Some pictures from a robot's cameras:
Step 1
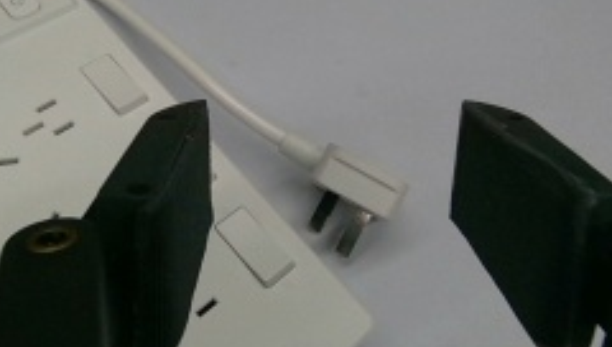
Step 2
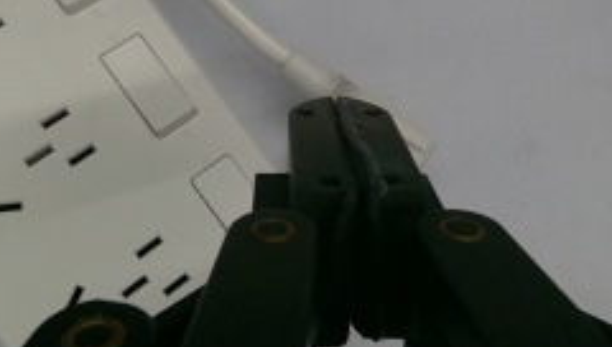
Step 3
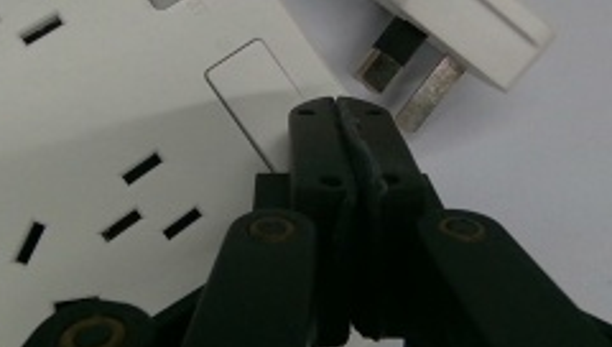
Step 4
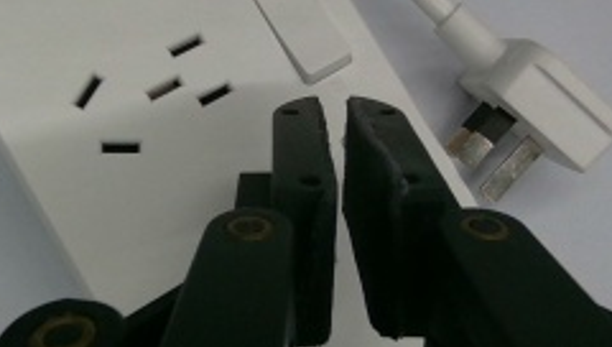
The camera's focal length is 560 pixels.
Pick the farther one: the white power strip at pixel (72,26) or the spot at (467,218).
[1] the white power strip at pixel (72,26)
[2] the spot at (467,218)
1
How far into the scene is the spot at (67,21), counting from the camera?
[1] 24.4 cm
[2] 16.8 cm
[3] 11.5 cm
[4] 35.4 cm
3
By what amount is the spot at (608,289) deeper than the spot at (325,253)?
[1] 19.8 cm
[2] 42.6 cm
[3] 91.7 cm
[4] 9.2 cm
4
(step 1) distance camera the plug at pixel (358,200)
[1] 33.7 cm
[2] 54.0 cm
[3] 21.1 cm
3
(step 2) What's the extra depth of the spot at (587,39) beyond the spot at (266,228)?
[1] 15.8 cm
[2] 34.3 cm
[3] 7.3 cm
1
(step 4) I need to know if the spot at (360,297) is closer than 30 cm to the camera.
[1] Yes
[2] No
1
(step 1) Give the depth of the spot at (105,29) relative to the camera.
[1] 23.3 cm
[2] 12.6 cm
1
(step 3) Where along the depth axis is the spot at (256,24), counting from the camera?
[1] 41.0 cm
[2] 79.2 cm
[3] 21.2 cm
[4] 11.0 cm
4
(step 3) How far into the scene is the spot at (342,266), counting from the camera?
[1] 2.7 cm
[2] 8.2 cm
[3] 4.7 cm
2
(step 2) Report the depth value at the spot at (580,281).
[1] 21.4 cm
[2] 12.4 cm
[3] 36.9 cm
1
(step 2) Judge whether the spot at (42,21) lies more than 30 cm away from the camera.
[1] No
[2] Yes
1
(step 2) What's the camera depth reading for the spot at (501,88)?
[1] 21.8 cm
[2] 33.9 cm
1
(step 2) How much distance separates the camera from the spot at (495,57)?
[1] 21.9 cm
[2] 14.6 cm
1
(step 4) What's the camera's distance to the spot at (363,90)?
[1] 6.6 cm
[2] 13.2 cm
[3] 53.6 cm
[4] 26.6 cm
2
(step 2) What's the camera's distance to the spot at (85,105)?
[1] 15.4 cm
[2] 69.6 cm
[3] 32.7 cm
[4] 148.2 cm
1
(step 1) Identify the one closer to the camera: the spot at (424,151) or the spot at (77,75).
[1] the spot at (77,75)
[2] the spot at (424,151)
1
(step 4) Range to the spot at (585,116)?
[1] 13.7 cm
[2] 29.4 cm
1
